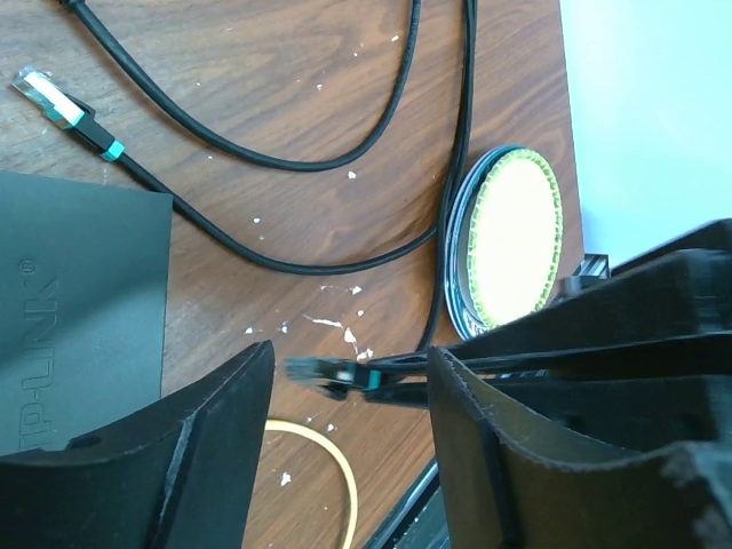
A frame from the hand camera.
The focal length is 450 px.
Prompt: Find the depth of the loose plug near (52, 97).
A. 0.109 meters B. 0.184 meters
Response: B.

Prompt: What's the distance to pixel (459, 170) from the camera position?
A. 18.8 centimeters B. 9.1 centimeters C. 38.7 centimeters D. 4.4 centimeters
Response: C.

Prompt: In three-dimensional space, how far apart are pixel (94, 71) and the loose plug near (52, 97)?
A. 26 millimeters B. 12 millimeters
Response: A.

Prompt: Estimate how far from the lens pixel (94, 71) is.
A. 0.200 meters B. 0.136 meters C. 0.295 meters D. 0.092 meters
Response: A.

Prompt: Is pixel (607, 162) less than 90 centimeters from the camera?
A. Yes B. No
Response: A.

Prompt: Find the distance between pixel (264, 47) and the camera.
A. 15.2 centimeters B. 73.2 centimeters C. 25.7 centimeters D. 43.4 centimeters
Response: C.

